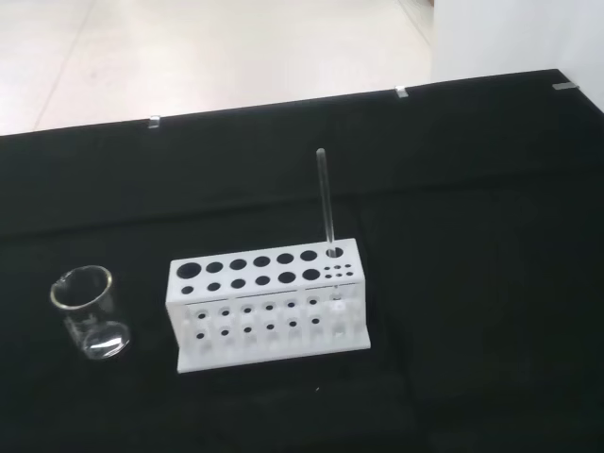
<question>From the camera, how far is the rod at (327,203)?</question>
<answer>62.8 cm</answer>
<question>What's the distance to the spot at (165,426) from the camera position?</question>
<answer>63.0 cm</answer>
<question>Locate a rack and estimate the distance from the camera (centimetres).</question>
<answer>(269,309), 68.6 cm</answer>
